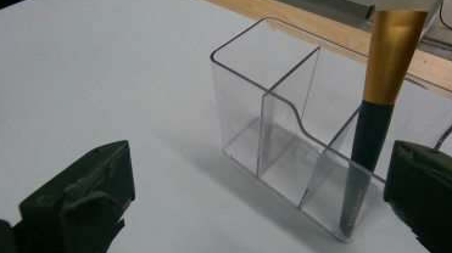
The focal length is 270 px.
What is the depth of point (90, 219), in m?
0.07
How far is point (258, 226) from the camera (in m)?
0.20
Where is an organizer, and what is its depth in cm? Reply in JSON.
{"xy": [290, 76], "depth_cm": 15.7}
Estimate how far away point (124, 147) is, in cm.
8.4
